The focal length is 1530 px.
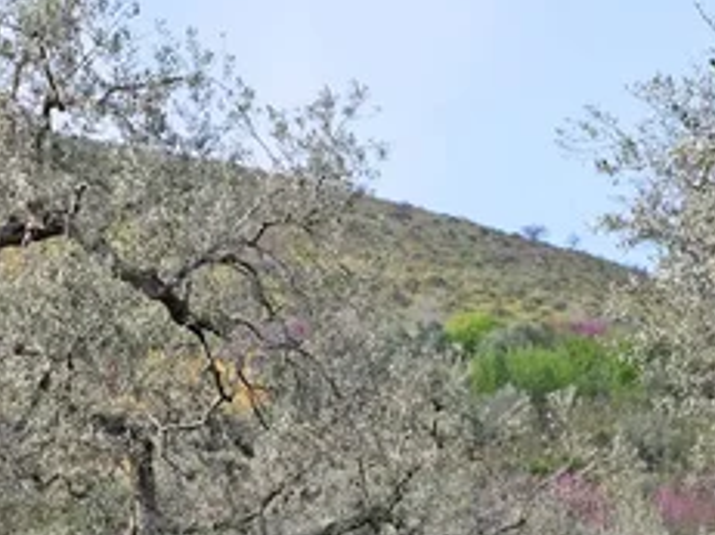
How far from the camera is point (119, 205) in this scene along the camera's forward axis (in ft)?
49.9

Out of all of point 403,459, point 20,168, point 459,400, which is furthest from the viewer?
point 459,400

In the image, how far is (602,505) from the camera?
5011 cm

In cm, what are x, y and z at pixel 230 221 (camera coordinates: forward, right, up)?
(1619, -135, 49)

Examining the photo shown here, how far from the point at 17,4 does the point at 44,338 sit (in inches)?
137

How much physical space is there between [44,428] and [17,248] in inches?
82.5

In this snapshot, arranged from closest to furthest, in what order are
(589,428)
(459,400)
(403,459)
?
1. (403,459)
2. (459,400)
3. (589,428)

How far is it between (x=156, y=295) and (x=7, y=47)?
2939 millimetres

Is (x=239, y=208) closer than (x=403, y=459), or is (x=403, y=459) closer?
(x=239, y=208)

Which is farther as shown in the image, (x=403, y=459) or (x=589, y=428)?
(x=589, y=428)

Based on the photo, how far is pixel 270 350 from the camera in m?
17.0

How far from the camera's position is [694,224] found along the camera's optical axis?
13.1 metres

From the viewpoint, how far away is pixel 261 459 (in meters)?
19.3

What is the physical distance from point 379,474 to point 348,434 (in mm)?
2364

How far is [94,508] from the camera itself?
19.2 m

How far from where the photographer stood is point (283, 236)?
17.0m

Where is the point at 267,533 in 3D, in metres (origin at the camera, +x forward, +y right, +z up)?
(21.95, -1.30, -3.86)

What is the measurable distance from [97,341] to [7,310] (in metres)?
1.13

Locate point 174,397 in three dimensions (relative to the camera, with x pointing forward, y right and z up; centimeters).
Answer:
(1689, -204, -145)

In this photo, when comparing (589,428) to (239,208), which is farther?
(589,428)

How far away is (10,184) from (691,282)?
6.55m

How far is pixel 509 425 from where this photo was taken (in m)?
26.1

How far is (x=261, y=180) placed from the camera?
54.3 feet
